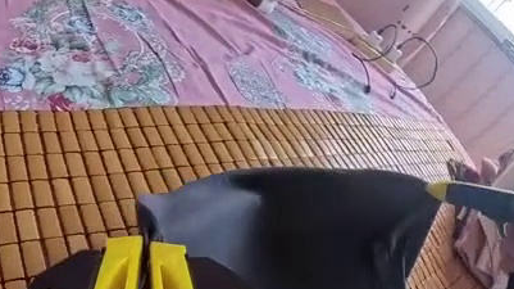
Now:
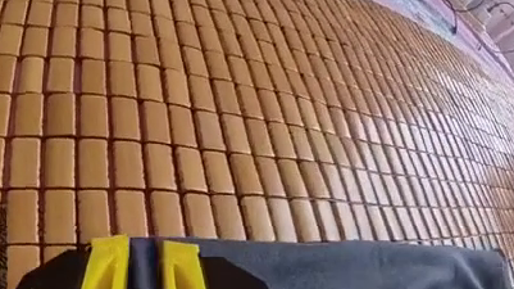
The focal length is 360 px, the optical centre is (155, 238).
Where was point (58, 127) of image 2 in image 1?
out of view
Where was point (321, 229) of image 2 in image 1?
out of view
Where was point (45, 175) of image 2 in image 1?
out of view
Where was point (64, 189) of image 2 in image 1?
out of view
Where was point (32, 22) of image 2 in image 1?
out of view
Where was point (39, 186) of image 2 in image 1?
out of view
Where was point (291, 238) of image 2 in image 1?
out of view
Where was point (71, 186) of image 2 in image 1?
out of view
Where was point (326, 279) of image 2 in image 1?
out of view
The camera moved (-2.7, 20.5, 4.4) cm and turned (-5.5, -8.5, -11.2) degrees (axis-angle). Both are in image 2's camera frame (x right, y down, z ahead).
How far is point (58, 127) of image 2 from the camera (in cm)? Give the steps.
Same point in image 1: out of view, so can't triangulate
Estimated depth ≈ 24.4 cm
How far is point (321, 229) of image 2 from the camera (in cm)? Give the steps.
Same point in image 1: out of view, so can't triangulate
Estimated depth ≈ 28.1 cm
